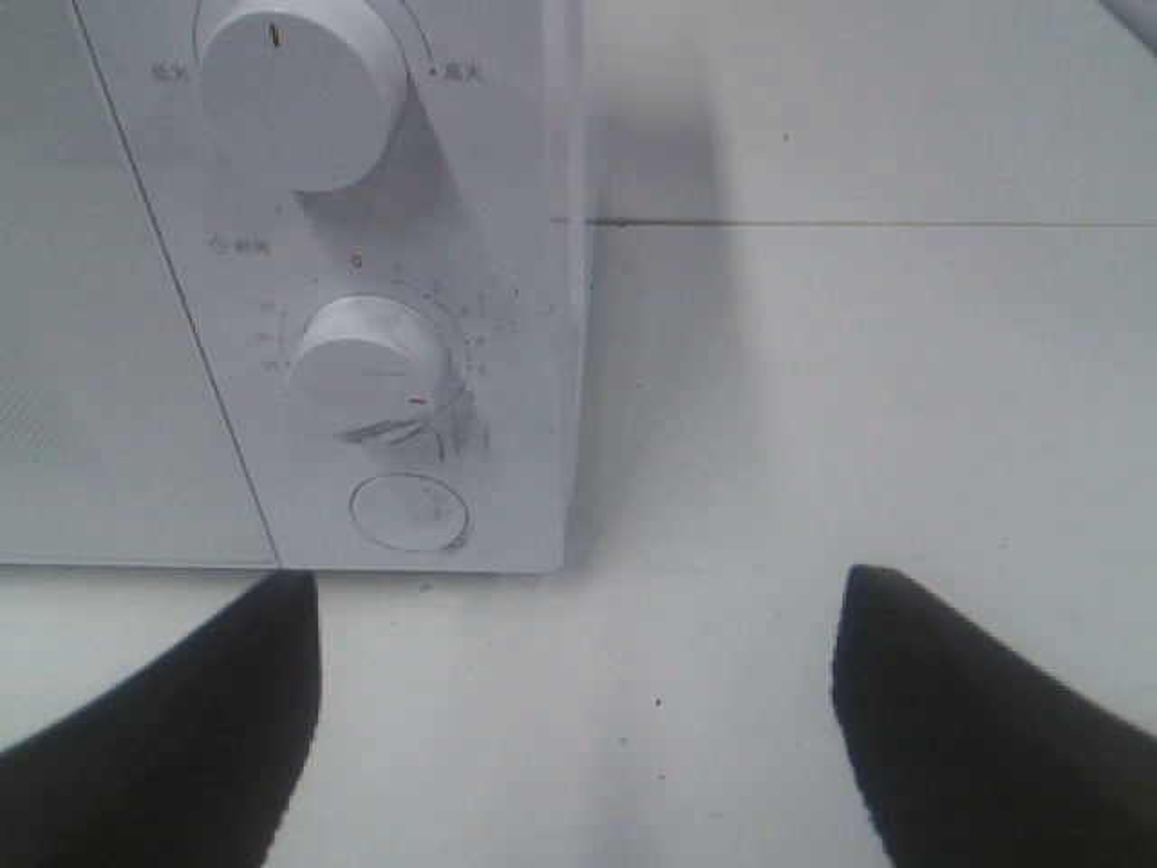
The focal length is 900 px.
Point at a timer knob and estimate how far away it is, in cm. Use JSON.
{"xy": [367, 364], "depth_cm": 21.8}
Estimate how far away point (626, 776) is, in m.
0.26
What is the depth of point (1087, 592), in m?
0.31
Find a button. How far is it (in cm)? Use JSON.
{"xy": [409, 510], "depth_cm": 27.7}
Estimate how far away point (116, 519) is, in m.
0.29
